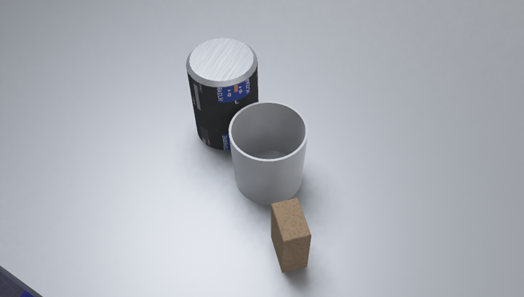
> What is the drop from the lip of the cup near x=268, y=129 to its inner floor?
3.0 inches
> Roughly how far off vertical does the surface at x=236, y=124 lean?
2 degrees
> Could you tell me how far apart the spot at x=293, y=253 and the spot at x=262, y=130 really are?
5.9 inches
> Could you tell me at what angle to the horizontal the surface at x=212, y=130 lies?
90 degrees
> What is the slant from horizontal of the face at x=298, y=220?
0 degrees
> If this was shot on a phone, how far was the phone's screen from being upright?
51 degrees
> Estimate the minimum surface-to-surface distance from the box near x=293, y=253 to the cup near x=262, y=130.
1.4 inches
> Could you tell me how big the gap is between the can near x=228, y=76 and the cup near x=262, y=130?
0.3 inches
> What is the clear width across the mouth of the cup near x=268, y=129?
2.9 inches
